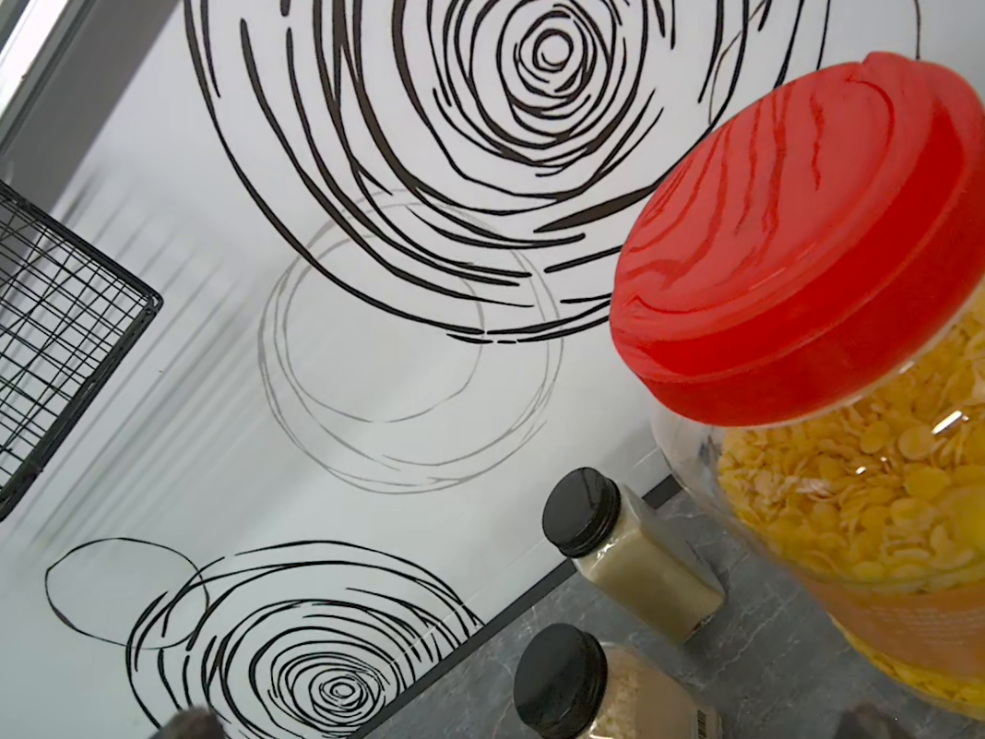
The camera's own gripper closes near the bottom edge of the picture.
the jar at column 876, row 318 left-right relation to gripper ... right
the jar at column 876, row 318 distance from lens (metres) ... 0.134
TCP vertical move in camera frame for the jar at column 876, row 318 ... up
